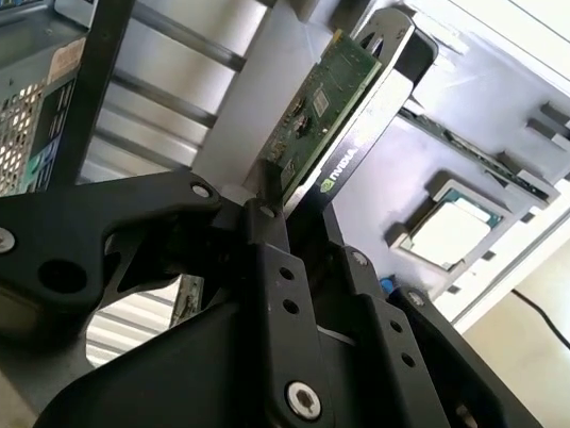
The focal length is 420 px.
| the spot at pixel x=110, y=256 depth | 3.4 in |
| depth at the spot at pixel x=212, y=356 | 2.8 in |
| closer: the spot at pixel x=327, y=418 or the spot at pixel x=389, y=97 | the spot at pixel x=327, y=418 |
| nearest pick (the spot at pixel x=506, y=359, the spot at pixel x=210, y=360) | the spot at pixel x=210, y=360 |
